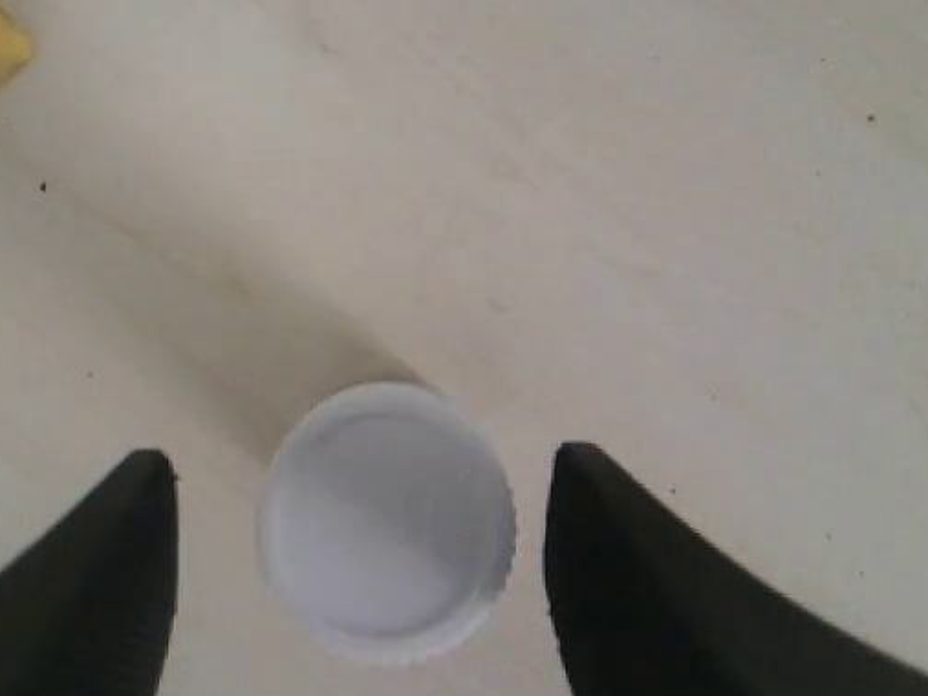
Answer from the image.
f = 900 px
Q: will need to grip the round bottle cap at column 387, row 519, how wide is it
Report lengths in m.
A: I'd say 0.04 m.
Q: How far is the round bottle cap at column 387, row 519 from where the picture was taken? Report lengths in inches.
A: It's roughly 5 in from the lens.
